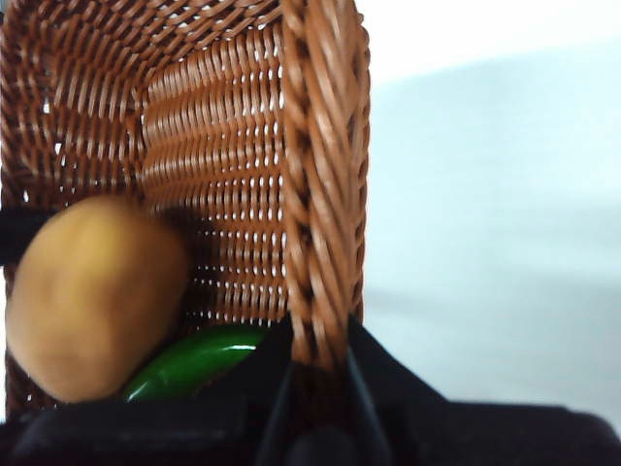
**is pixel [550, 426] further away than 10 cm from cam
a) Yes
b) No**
b

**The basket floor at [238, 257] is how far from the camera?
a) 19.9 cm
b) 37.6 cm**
a

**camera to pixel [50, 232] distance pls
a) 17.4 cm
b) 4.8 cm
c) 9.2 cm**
a

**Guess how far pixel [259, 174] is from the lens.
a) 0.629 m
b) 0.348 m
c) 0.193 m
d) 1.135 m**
c

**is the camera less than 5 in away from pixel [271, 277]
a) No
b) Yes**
a

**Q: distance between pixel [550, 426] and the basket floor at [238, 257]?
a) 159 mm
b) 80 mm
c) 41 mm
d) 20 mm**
a

